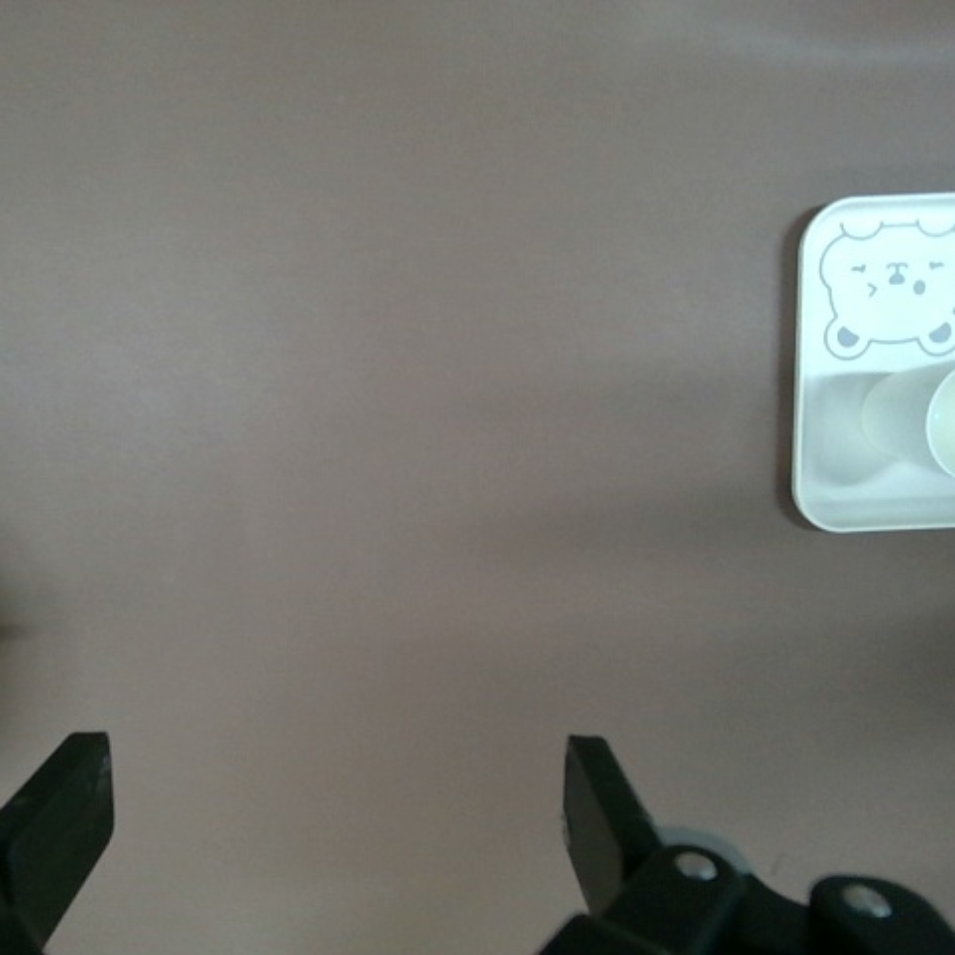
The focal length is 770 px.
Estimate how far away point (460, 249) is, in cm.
51.4
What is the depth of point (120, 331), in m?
0.524
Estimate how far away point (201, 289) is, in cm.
51.9
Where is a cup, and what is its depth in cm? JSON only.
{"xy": [944, 416], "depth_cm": 44.1}
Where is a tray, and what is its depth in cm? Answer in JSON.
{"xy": [908, 277], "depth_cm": 51.0}
